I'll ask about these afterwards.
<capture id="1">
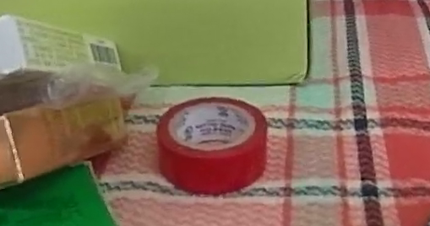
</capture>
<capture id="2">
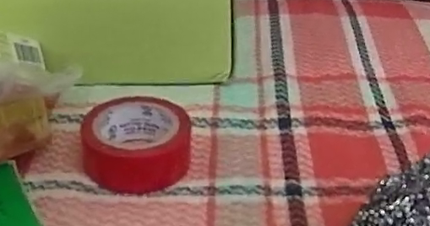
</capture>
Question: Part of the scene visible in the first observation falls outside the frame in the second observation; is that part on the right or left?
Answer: left

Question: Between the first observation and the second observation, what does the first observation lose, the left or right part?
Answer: right

